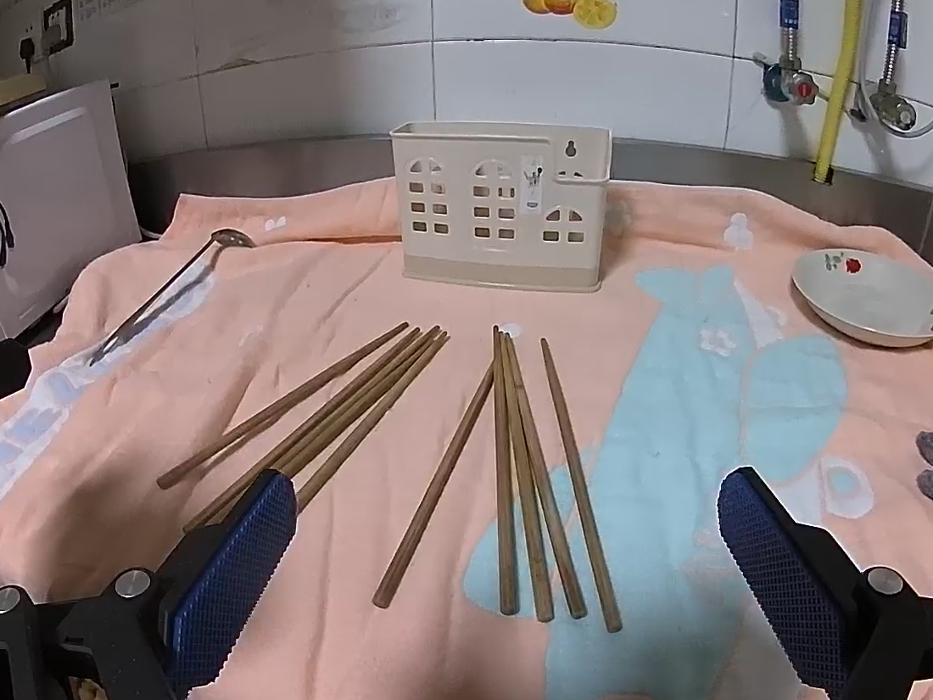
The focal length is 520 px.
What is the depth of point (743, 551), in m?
0.094
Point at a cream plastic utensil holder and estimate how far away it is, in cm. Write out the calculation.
Pixel: (501, 203)
Edge pixels: (398, 199), (604, 211)
Apparent size = √((604 − 398)² + (211 − 199)²) = 206 px
True size ≈ 18.7 cm
Depth = focal length × true size / apparent size = 520 × 18.7 / 206 = 47.2 cm
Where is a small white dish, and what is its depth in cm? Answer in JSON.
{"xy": [883, 303], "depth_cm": 43.8}
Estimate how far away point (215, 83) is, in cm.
55.3
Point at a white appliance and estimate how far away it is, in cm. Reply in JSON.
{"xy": [77, 161], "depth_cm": 45.5}
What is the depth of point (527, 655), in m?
0.197
